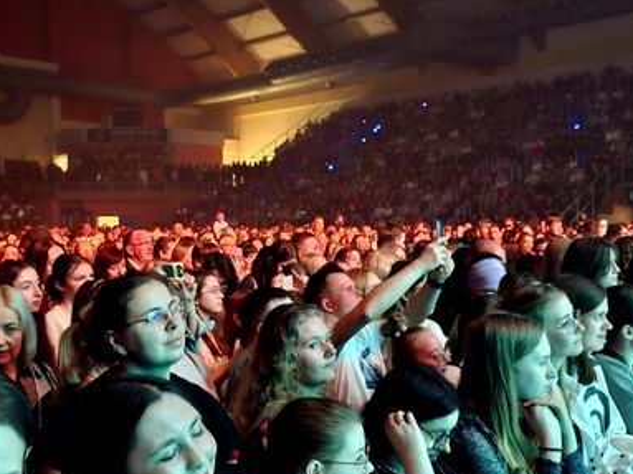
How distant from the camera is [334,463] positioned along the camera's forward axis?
2074mm

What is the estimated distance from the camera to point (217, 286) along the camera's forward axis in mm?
5124

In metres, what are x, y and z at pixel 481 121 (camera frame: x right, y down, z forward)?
(4.79, -3.37, 26.47)

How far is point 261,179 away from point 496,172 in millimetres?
11174

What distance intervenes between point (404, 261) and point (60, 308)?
6.82 ft

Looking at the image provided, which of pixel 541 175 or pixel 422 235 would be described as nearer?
pixel 422 235

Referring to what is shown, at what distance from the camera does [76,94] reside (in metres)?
34.7

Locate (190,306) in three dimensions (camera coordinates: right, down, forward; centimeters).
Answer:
(-59, 33, 414)

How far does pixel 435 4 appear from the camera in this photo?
28.3 m

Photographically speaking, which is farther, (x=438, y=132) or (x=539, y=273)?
(x=438, y=132)

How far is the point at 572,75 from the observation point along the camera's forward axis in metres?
25.2

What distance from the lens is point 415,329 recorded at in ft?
12.3

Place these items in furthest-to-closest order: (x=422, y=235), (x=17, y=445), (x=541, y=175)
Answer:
1. (x=541, y=175)
2. (x=422, y=235)
3. (x=17, y=445)

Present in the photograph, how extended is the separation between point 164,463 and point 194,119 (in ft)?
127

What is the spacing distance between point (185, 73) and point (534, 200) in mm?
21162

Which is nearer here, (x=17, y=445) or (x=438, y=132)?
(x=17, y=445)

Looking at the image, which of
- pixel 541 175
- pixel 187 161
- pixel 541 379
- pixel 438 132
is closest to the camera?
pixel 541 379

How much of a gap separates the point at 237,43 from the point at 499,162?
15.0 m

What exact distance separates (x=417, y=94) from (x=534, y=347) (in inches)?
1116

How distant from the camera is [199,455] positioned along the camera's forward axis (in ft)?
5.67

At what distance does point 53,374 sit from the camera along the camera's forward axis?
3.46 metres

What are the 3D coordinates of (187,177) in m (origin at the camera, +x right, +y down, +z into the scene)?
(-4.93, -2.27, 33.87)

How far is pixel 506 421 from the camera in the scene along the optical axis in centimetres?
278
